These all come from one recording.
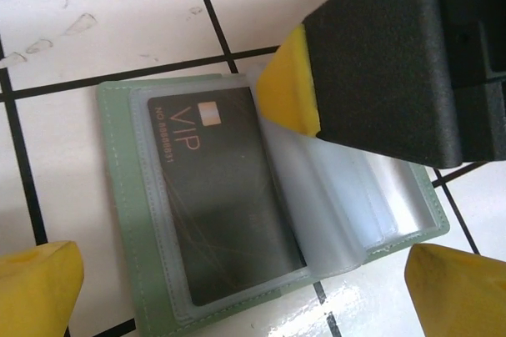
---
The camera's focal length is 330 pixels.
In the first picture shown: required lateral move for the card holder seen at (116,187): left
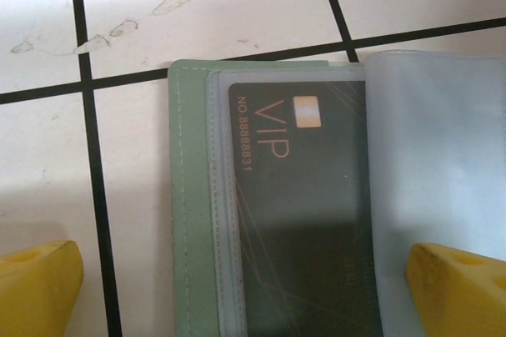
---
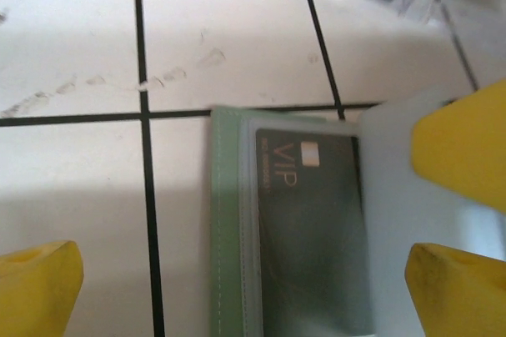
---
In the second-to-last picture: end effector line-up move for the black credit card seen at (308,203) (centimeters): 2.0 to the right, then 0.8 up
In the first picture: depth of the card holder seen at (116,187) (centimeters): 13.3
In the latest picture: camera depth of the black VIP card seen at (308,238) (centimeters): 14.0
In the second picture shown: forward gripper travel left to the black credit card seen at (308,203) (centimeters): 1.5
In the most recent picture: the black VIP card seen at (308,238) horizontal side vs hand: right
